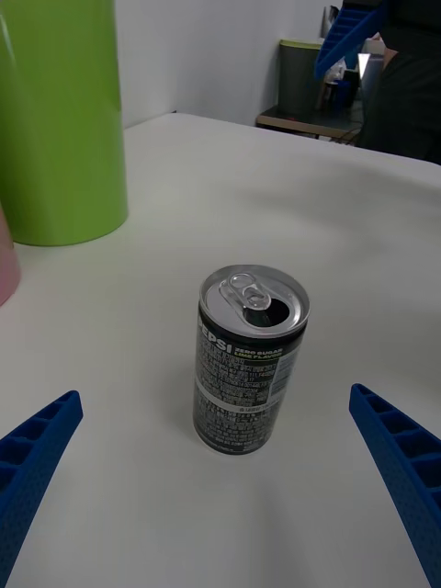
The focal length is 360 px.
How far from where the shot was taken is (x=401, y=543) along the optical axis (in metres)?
0.183

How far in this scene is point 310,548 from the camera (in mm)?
179

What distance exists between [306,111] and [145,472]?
1.559 meters

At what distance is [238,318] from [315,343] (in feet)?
0.493

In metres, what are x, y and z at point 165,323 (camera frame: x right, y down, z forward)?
(-0.044, 0.023, 0.298)

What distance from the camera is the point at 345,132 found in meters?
1.303

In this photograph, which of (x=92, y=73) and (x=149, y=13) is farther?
(x=149, y=13)

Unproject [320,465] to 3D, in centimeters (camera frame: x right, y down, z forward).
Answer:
(6.0, 10.0, 21.3)

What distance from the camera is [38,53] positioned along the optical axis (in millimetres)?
272

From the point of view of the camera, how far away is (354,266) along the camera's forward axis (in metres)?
0.381

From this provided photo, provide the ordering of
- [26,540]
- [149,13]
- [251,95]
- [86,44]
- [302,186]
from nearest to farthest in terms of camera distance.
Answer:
[26,540]
[86,44]
[302,186]
[149,13]
[251,95]

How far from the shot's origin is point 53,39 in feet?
0.891

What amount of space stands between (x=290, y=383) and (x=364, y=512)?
0.291ft

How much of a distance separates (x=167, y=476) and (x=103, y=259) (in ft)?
0.757

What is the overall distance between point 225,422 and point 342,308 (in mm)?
181

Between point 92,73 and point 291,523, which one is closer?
point 291,523

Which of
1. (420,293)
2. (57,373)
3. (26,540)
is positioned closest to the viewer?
(26,540)

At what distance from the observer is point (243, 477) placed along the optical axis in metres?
0.204

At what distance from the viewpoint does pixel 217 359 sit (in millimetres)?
168

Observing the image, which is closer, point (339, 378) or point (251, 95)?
point (339, 378)

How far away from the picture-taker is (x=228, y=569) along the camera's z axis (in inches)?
6.68

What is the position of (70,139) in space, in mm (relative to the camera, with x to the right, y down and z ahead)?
(-133, -140, 319)

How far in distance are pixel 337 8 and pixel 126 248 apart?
87.82 inches
